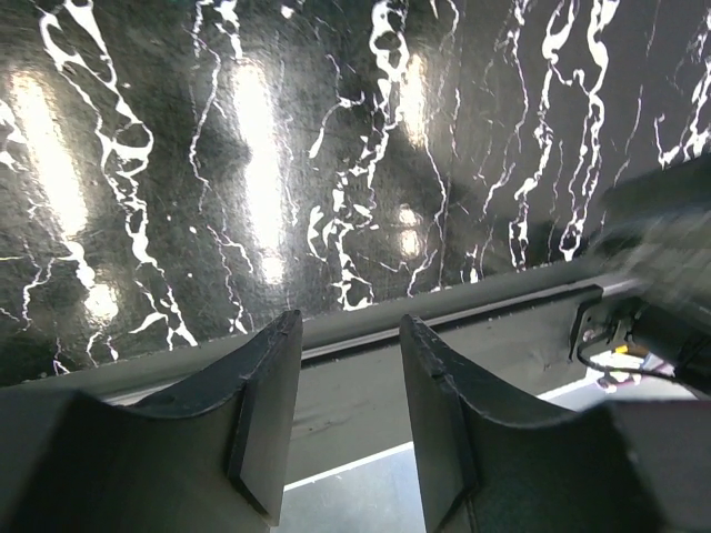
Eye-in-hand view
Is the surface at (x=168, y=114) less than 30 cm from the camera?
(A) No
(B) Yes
(B)
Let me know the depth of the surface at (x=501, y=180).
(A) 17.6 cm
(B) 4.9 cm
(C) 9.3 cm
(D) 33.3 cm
(D)
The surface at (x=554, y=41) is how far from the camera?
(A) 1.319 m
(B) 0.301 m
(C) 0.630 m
(B)
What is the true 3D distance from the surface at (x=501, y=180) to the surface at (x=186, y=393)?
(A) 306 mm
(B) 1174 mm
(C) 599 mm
(A)
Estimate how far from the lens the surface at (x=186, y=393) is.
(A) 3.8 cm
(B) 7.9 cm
(B)
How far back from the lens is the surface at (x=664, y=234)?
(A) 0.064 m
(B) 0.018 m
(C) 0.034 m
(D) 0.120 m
(D)
